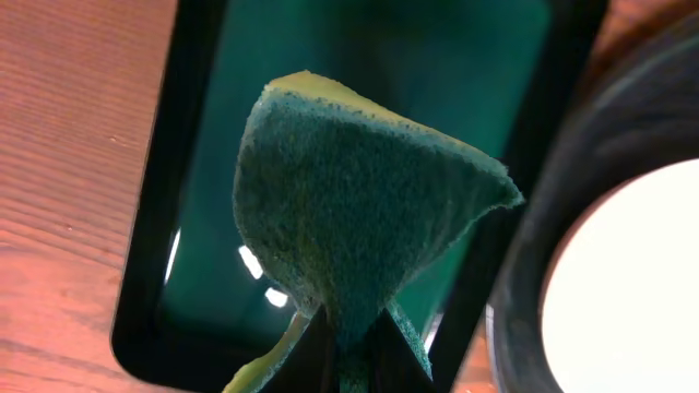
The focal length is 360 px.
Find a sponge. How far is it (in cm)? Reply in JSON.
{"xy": [365, 190], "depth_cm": 7.9}
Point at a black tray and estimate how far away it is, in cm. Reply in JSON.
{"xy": [500, 97], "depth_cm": 20.4}
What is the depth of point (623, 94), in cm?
20.7
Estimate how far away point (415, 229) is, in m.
0.081
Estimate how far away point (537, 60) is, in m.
0.199
